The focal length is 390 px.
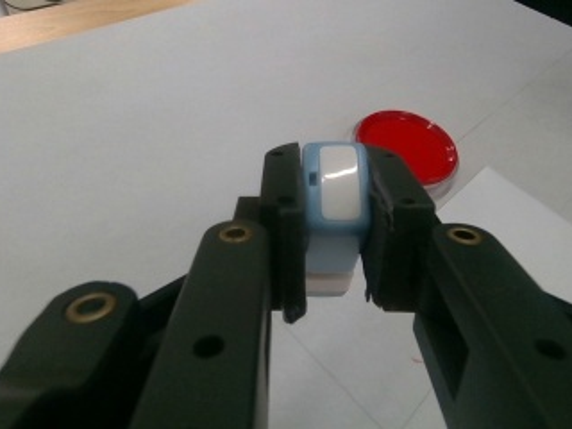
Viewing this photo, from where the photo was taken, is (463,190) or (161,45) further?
(161,45)

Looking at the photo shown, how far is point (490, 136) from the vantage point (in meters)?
0.32

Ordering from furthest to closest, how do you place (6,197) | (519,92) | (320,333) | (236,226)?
(519,92) → (6,197) → (320,333) → (236,226)

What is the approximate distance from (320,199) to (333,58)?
306 mm

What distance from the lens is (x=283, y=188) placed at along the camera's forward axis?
92 mm

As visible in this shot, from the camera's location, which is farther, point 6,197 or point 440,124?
point 440,124

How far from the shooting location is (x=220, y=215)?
0.788 feet

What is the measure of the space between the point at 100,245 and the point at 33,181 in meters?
0.07

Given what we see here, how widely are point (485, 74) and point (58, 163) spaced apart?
387mm

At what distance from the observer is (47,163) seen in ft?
0.82

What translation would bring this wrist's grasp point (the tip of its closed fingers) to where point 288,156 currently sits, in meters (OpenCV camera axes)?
(-0.008, -0.012, 0.001)

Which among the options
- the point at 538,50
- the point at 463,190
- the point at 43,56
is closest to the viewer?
the point at 463,190

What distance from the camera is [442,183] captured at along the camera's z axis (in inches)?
10.41

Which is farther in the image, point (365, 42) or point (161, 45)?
point (365, 42)

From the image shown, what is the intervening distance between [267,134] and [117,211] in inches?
4.64

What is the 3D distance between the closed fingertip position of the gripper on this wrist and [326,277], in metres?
0.02

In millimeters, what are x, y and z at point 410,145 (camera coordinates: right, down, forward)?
(91, -50, 281)

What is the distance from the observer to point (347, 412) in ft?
0.59

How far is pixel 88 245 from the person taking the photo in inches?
8.61

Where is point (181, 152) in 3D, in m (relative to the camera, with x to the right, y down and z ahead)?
(-0.071, -0.042, 0.269)

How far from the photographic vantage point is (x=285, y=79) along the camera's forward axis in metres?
0.34

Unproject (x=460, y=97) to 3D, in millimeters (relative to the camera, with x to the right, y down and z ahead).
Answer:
(161, -108, 350)

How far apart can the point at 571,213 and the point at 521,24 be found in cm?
31.6

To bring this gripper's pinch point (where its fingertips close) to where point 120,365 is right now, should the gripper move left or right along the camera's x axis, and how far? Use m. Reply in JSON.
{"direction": "left", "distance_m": 0.034}

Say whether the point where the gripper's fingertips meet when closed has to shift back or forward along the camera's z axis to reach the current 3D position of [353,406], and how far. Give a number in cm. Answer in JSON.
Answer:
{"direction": "forward", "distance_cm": 7.3}

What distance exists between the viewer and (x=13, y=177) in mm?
242

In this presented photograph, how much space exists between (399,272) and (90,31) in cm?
37.1
